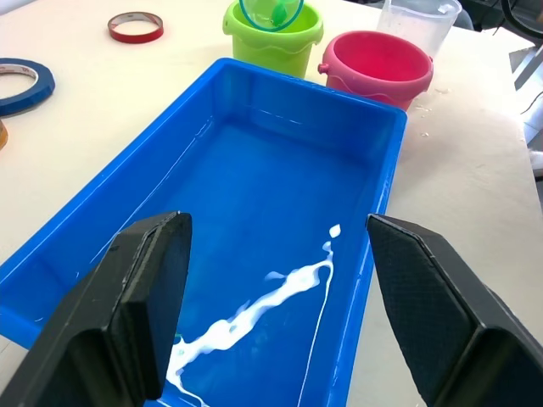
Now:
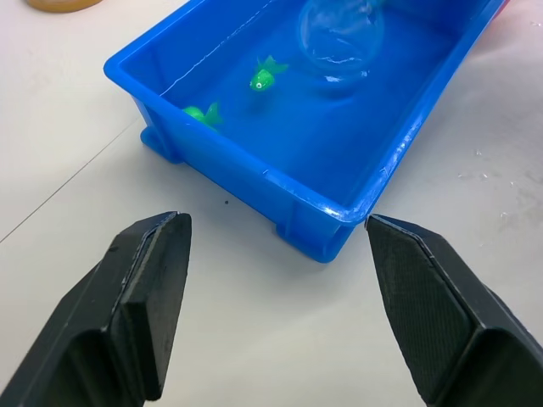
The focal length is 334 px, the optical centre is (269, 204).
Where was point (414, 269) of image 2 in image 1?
on the gripper
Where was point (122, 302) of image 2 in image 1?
on the gripper
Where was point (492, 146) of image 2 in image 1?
[476, 216]
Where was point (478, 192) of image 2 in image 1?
[481, 259]
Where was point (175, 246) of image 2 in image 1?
on the gripper
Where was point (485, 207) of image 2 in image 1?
[492, 271]
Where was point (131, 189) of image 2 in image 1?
hidden
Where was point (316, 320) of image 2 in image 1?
out of view
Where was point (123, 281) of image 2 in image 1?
on the gripper
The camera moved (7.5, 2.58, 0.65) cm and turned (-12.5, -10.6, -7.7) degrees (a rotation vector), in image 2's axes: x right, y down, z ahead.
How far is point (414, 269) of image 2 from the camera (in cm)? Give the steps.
Match in image 1: it moves with the camera, so can't triangulate
Depth ≈ 7.1 cm
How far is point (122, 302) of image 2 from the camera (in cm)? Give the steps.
Match in image 1: it moves with the camera, so can't triangulate
Depth ≈ 5.7 cm
